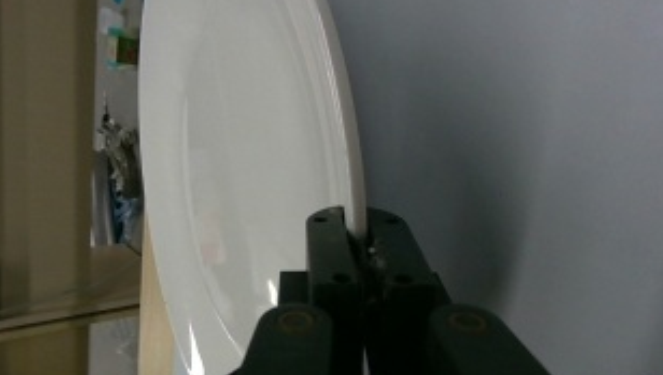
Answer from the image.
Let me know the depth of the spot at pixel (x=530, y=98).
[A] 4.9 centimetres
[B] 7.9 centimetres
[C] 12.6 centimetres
C
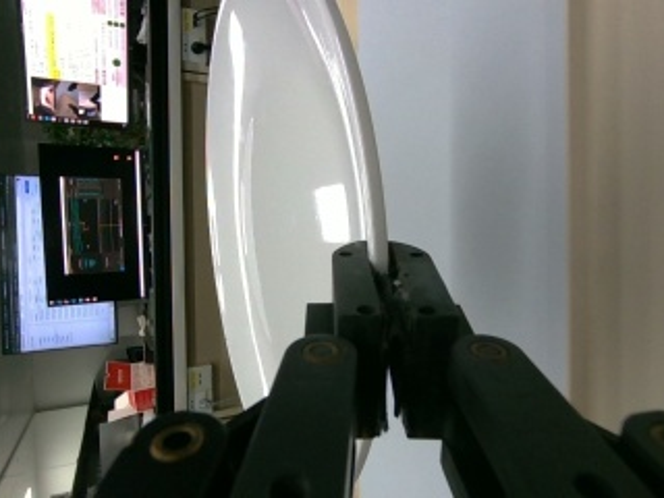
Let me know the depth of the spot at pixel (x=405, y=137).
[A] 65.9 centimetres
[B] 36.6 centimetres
B
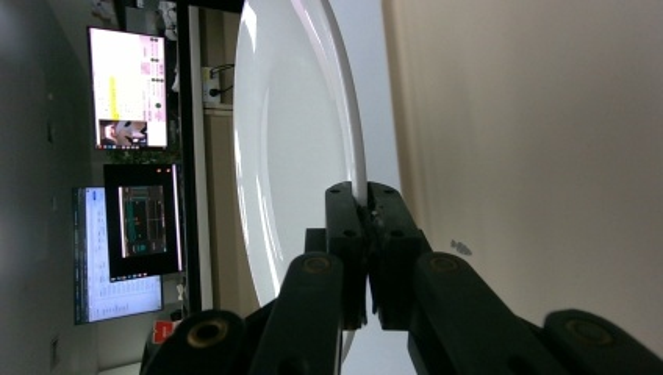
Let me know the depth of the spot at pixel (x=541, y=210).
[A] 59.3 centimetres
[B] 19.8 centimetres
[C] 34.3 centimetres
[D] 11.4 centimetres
B
